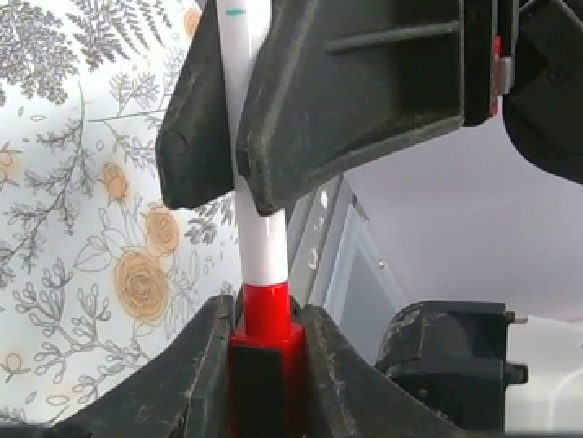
the spot at x=401, y=324 vs the spot at x=438, y=70, which is further away
Reply in plain English.
Answer: the spot at x=401, y=324
How far does the spot at x=504, y=75 lie from the point of view of this shot? Give it in meters. Reply in plain English.
Answer: It's roughly 0.167 m from the lens.
Measured from the camera, is the spot at x=394, y=245 farther than the spot at x=21, y=28? Answer yes or no.
Answer: yes
Compared with the spot at x=39, y=398, is the spot at x=263, y=75 closer to the camera? Answer yes or no.
Answer: yes
how far the spot at x=504, y=75 from the spot at x=401, y=324
Give it in meters. Reply in plain English.
Answer: About 0.226 m.
